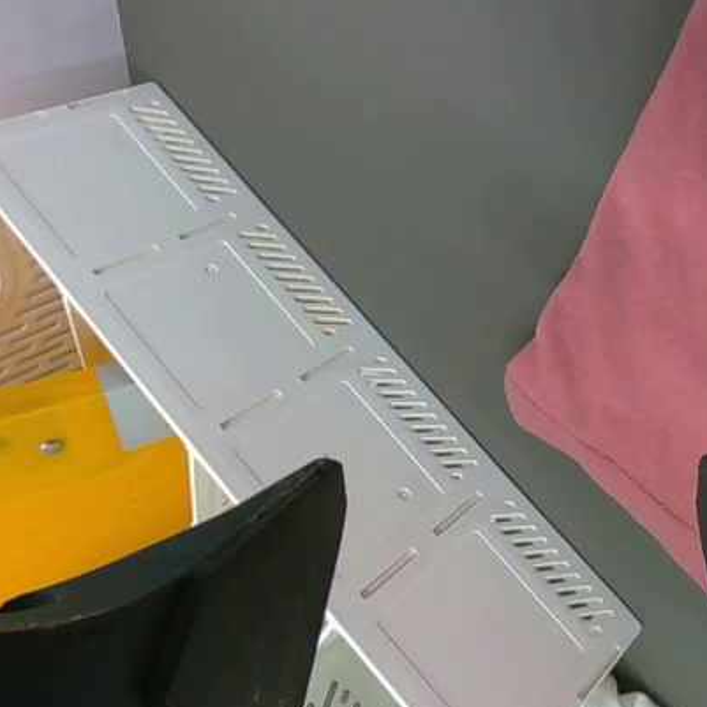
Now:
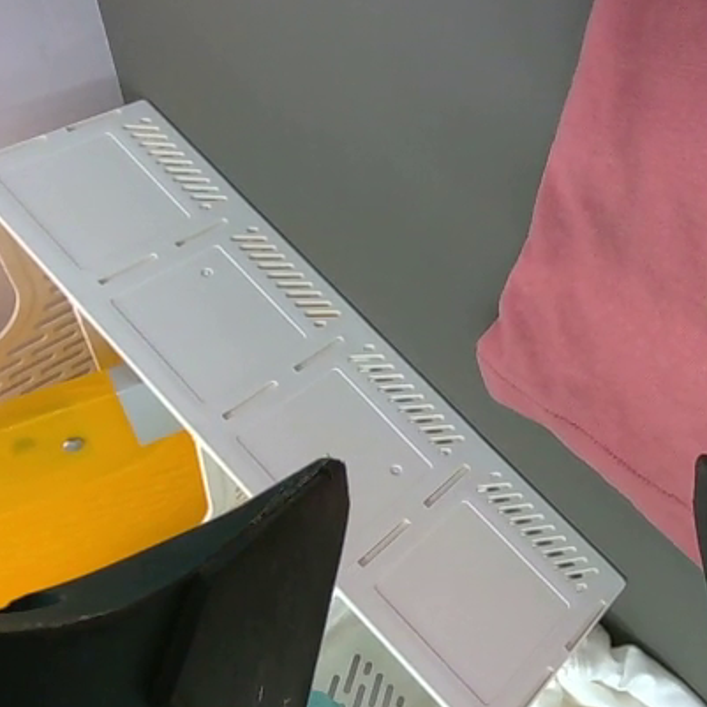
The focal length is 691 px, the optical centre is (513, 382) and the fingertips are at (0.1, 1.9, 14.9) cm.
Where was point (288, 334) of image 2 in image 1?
[294, 340]
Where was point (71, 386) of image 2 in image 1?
[54, 384]
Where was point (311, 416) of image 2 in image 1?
[315, 431]
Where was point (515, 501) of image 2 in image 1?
[528, 534]
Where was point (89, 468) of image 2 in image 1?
[66, 472]
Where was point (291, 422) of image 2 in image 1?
[294, 435]
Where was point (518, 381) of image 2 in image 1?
[550, 408]
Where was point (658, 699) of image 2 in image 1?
out of view
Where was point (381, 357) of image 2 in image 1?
[393, 371]
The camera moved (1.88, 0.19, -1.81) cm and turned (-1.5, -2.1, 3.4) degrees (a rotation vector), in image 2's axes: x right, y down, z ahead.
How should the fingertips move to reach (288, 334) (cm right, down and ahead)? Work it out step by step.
Match in image 1: (294, 340)
Lens distortion: small
Corrected for the turn = (294, 340) rotated by (1.5, 2.1, -3.4) degrees = (319, 335)
Disparity in x = 319 - 288 = 31 px
Pixels from centre = 319 - 513 = -194 px
Depth = (focal length * move right - pixels from centre * move ahead) / disparity = (691 * 1.88 - (-194) * (-1.81)) / 31 = (1299.08 - 351.14) / 31 = 947.94 / 31 = 30.6 cm
Right of the camera = (x - centre x) * depth / focal length = (288 - 513) * 30.6 / 691 = -10.0 cm
Down from the camera = (y - centre y) * depth / focal length = (334 - 382) * 30.6 / 691 = -2.1 cm
Offset = (right, down, depth) - fingertips = (-10.0, -2.1, 30.6) - (0.1, 1.9, 14.9) = (-10.1, -4.0, 15.7) cm
Between the fingers? no
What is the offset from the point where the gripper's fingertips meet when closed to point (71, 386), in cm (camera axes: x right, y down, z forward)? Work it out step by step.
Match in image 1: (54, 384)
Lens distortion: small
Corrected for the turn = (54, 384) rotated by (1.5, 2.1, -3.4) degrees = (90, 392)
Disparity in x = 90 - 71 = 19 px
Pixels from centre = 90 - 513 = -423 px
Depth = (focal length * move right - pixels from centre * move ahead) / disparity = (691 * 1.88 - (-423) * (-1.81)) / 19 = (1299.08 - 765.63) / 19 = 533.45 / 19 = 28.1 cm
Right of the camera ≈ -18.2 cm
Down from the camera ≈ 0.2 cm
Offset = (right, down, depth) - fingertips = (-18.2, 0.2, 28.1) - (0.1, 1.9, 14.9) = (-18.3, -1.7, 13.2) cm
Between the fingers? no
